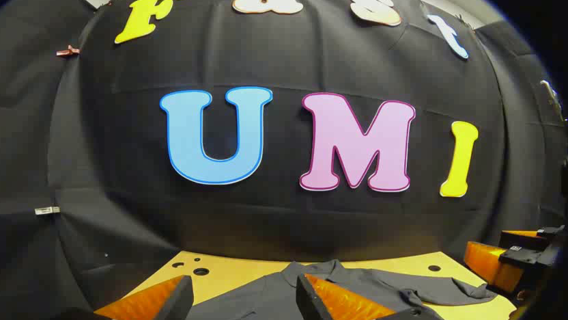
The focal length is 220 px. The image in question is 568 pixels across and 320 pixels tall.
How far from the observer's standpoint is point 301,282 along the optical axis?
13.6 cm

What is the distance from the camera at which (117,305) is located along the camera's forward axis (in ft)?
0.218

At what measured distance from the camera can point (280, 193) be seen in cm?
62.5

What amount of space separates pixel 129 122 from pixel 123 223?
1.329ft

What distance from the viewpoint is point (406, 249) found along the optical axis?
65.6 cm

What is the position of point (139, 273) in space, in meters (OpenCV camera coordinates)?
(-0.512, 0.467, 0.563)

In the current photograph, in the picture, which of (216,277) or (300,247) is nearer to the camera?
(216,277)

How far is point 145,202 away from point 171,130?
0.290 meters

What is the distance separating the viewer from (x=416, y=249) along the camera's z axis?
2.152 ft

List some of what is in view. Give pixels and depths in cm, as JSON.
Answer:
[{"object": "yellow table", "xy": [246, 271], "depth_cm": 57.2}]

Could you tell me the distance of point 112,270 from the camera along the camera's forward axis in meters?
0.493

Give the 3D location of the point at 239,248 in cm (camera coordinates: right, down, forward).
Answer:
(-13.9, 32.6, 64.6)

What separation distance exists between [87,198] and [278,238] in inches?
26.78

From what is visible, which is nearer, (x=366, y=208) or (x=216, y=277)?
(x=216, y=277)

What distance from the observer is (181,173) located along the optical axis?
23.22 inches

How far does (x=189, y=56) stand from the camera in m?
0.559

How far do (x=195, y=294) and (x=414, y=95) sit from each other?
88.0cm
